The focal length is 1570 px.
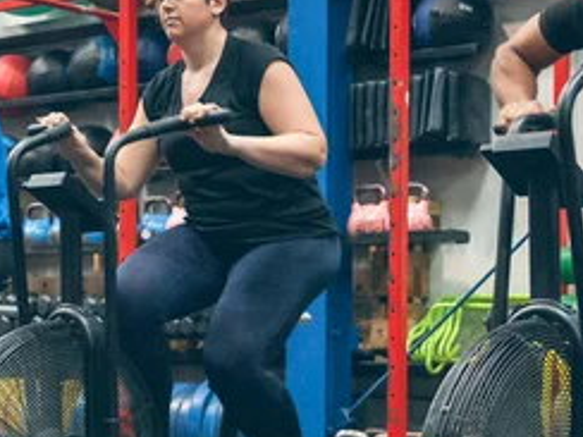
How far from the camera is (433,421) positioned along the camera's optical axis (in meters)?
2.24

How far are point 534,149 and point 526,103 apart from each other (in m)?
0.22

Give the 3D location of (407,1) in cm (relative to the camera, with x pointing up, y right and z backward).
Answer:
(68, 36, -491)

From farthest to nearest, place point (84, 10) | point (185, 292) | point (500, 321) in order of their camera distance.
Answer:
point (84, 10), point (185, 292), point (500, 321)

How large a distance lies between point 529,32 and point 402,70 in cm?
193

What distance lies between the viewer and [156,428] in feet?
11.1

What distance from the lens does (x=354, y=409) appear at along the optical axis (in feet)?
22.6

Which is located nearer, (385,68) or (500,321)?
(500,321)

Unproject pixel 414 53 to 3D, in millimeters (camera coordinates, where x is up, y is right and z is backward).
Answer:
(743, 554, -7101)

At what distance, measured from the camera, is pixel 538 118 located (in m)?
2.51

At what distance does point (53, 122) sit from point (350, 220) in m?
3.85

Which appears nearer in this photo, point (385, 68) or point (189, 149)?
point (189, 149)

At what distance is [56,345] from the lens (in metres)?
3.14

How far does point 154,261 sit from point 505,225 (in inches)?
38.4

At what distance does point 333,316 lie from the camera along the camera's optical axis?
6.84 m

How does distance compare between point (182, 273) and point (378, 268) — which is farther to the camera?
point (378, 268)

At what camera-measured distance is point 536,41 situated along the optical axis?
2919 mm

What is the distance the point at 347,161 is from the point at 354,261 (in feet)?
1.98

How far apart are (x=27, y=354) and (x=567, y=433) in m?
1.17

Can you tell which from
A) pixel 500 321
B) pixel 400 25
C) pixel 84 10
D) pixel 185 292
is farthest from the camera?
pixel 84 10

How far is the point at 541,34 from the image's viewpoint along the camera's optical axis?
2.93 m

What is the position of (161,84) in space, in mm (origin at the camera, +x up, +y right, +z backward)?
(302, -294, -3537)

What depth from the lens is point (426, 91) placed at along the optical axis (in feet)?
22.6
